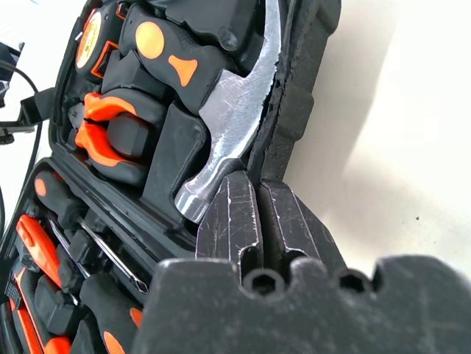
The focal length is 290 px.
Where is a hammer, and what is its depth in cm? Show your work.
Location: (232, 122)
Opposite edges: (180, 212), (280, 23)
Apparent size = sqrt((280 - 180)^2 + (212 - 23)^2) = 214 px
Real size ≈ 7.9 cm
Distance from the camera = focal length * real size / apparent size = 290 * 7.9 / 214 = 10.7 cm
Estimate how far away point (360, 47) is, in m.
0.130
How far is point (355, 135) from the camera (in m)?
0.122
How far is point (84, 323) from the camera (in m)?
0.160
